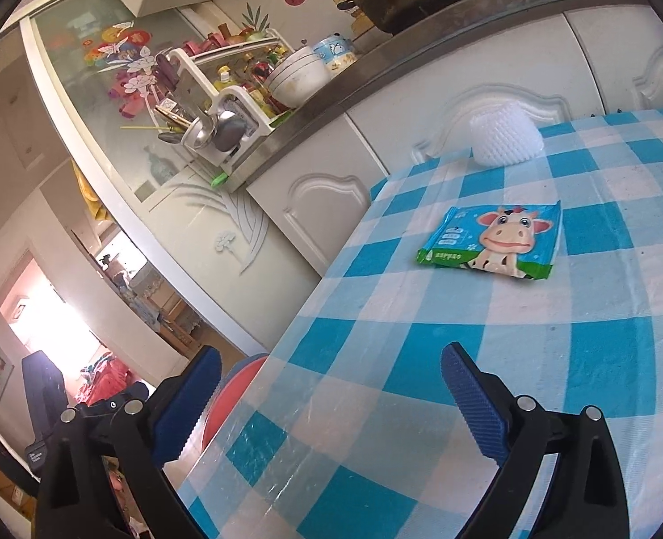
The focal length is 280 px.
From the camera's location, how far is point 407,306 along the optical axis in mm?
210

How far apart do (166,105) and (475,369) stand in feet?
2.444

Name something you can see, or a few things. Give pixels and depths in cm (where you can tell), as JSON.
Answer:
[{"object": "white foam net", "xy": [505, 137]}, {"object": "cow-print packet", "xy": [493, 240], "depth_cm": 17.9}]

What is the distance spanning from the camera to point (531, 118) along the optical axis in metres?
0.270

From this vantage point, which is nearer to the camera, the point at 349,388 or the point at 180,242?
the point at 349,388

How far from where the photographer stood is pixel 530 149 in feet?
0.741

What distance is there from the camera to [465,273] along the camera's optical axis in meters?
0.195

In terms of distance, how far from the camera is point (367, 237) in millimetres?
343

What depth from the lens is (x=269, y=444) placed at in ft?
0.593

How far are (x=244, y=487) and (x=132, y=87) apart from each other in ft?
3.321

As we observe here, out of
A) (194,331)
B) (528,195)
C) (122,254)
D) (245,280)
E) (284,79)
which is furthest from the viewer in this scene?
(122,254)

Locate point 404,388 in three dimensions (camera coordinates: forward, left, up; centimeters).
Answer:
(15.6, -4.5, -7.4)

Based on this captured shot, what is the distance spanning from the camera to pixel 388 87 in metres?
0.356

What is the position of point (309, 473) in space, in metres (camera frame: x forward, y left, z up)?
(0.142, 0.014, -0.132)

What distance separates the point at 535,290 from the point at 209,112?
0.696 metres

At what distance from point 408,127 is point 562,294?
0.367 metres

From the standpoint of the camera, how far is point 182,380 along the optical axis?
0.263 ft

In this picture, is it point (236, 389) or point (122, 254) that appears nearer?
point (236, 389)
